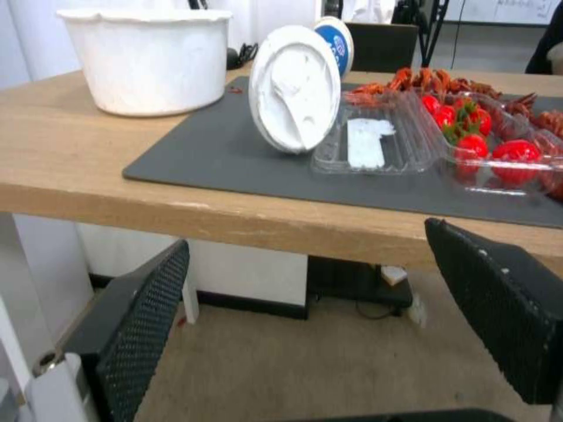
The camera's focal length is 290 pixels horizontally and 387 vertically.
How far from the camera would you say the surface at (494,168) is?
roughly 23.0 cm
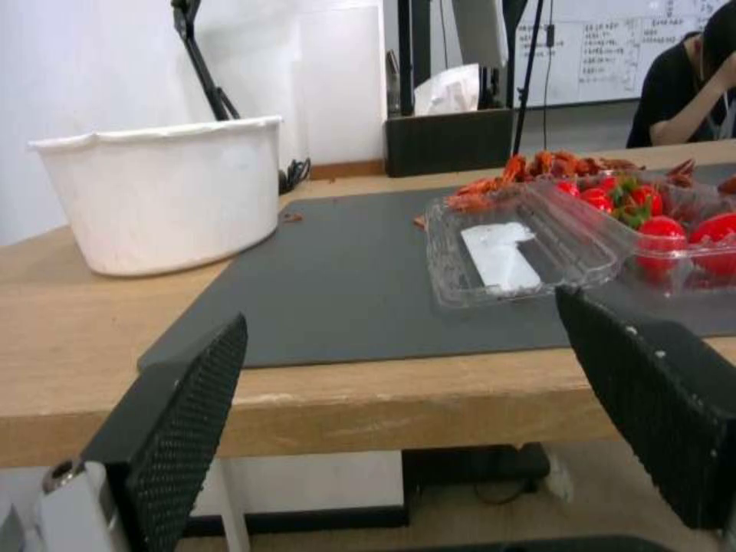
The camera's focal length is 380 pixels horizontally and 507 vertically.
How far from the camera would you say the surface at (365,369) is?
roughly 18.6 cm
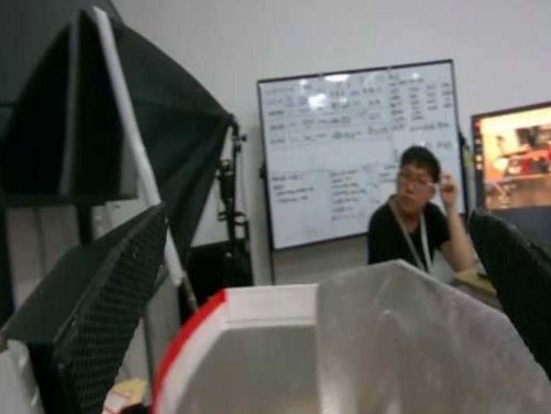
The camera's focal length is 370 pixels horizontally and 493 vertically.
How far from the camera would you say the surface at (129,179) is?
roughly 133.0 cm
